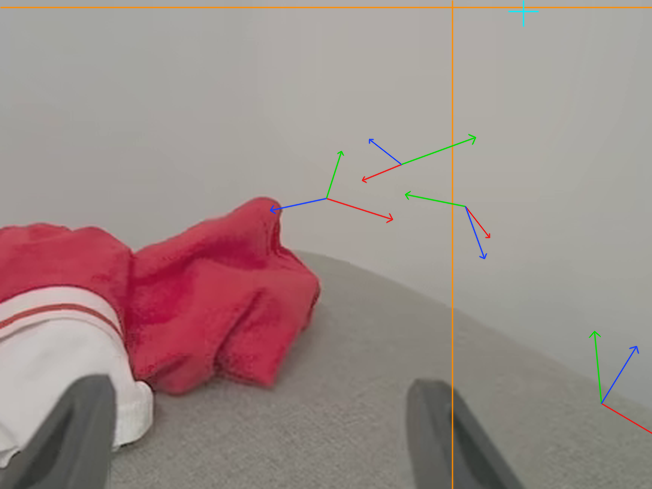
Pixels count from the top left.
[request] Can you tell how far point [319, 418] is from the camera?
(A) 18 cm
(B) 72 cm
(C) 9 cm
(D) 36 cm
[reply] (D)
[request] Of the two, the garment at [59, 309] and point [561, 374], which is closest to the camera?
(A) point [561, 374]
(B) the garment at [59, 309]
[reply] (B)
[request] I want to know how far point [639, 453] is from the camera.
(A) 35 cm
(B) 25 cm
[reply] (A)
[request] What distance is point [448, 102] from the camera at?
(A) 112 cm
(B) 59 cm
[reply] (B)
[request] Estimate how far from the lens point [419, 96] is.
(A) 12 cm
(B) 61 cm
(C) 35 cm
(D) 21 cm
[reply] (B)
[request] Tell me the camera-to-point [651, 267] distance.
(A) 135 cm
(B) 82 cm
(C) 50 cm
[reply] (C)
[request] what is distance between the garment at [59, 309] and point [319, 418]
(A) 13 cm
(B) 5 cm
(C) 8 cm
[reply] (A)
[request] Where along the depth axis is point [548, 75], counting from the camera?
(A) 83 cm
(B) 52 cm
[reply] (B)
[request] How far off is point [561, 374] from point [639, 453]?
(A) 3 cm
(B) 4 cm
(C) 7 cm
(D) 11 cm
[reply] (C)
